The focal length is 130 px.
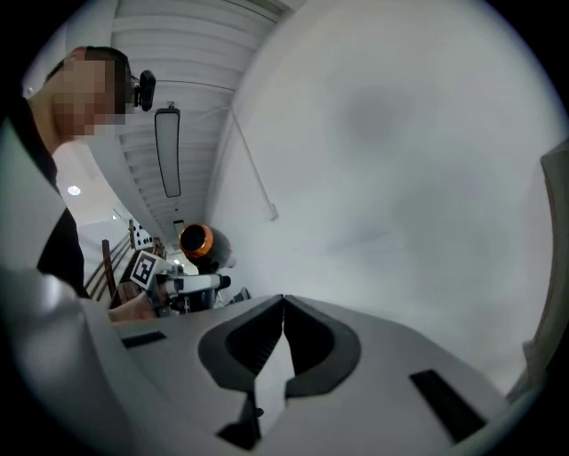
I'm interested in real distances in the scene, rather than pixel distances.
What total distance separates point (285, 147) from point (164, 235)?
3992 millimetres

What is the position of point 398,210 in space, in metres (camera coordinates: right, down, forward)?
(0.346, -0.050, 0.340)

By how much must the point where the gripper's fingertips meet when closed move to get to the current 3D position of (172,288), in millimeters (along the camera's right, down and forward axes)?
(-193, 55, 78)

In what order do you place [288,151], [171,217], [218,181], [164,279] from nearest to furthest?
[164,279]
[288,151]
[218,181]
[171,217]

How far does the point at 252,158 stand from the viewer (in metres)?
0.871

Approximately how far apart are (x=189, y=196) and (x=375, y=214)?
106.69 inches

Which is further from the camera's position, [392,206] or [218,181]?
[218,181]

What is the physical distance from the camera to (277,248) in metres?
0.859

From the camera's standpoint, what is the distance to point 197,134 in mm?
1155

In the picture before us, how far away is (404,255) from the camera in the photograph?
13.57 inches

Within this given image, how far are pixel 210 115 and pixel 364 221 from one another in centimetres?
163.6

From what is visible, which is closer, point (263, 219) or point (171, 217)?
point (263, 219)

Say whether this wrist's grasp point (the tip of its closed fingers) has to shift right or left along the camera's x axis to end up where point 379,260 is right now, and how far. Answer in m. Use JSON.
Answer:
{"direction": "right", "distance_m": 0.336}

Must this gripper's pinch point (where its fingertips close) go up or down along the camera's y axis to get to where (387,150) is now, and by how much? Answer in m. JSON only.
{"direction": "up", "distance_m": 0.288}

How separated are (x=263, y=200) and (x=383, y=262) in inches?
28.94

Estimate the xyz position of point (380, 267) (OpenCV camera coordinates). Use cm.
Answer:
(33.8, 14.5, 40.9)

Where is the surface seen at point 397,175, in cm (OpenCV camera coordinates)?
(33.5, -15.5, 31.8)

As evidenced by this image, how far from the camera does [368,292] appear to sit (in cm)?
45.4

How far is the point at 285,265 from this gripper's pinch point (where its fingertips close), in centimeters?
75.3

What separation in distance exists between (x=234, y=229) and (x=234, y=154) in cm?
76.1

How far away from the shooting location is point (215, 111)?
1.015 m

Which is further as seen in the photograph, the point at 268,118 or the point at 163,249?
the point at 163,249

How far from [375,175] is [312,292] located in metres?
0.640

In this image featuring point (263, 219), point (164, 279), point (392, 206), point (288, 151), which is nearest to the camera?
point (164, 279)

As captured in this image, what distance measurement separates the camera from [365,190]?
406 millimetres

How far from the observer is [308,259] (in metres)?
0.680

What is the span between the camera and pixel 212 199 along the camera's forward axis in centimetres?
193.8
